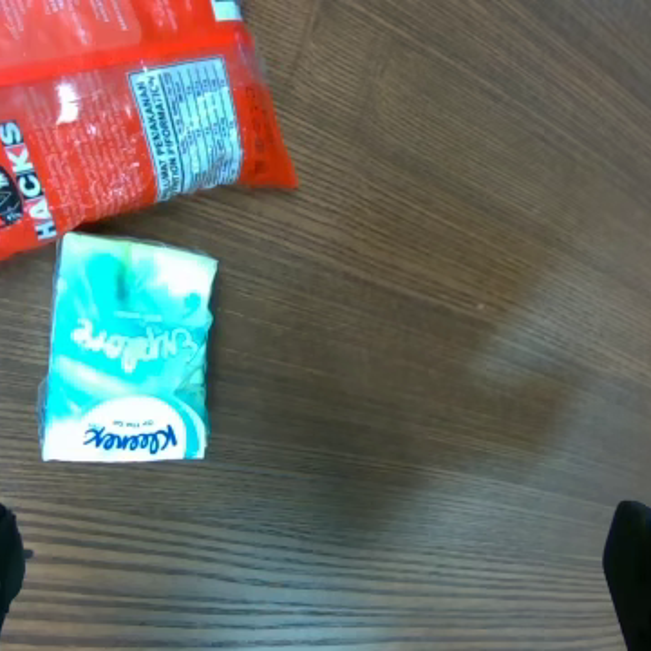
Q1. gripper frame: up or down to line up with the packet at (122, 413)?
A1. Down

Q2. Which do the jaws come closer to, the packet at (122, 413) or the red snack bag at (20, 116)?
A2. The packet

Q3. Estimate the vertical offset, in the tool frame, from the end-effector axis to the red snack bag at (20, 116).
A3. Up 2.1 inches

